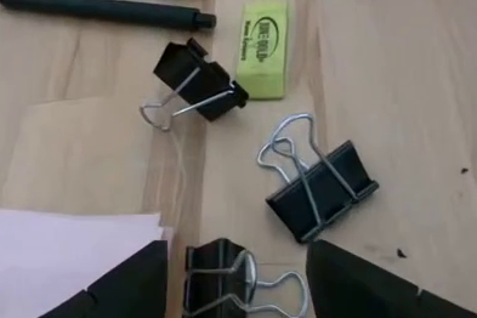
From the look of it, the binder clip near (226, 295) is 5.1 inches from the camera.
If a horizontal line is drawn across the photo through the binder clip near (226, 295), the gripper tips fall above it.
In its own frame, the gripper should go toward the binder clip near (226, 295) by 0.1 inches left and 0.9 inches down.
